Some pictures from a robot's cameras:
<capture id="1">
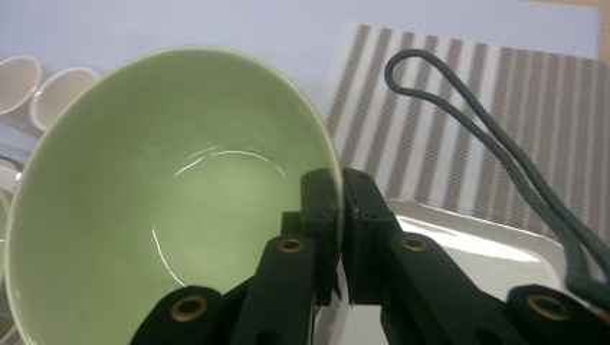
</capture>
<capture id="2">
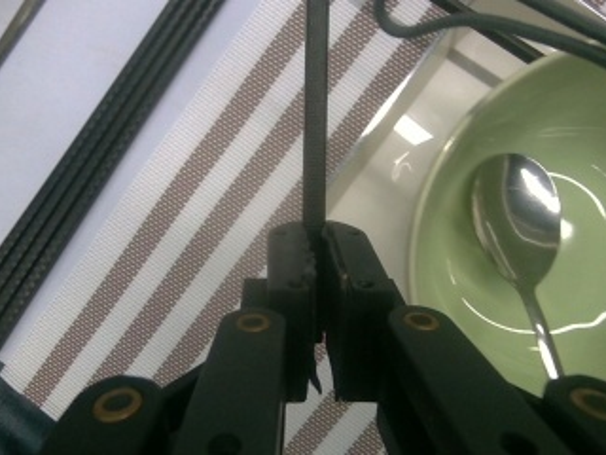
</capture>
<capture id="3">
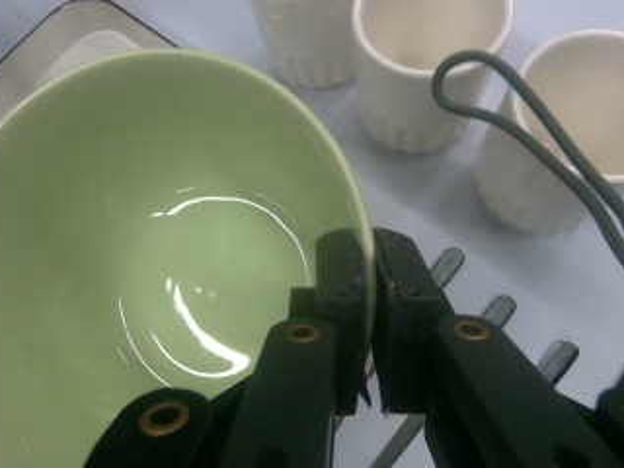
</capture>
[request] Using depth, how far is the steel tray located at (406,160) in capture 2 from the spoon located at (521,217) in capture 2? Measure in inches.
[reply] 2.0 inches
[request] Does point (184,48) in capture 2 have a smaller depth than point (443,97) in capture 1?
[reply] Yes
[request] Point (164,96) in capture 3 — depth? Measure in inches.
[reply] 5.0 inches
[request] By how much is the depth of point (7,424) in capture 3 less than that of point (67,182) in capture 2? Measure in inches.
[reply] 2.6 inches
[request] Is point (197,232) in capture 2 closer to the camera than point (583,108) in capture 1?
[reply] Yes
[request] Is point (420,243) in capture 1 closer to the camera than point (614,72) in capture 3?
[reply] Yes
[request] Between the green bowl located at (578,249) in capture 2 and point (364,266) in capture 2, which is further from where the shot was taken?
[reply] The green bowl located at (578,249) in capture 2
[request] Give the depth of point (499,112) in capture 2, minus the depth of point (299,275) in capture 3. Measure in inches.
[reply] -1.6 inches
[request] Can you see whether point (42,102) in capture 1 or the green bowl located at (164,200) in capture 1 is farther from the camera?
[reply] Point (42,102) in capture 1
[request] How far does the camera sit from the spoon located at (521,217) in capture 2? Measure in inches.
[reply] 6.0 inches
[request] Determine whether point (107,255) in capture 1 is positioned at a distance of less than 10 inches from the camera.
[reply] Yes
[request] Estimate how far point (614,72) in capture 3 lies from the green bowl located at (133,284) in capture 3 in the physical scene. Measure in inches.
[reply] 8.2 inches
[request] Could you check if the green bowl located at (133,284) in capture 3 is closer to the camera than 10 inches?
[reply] Yes
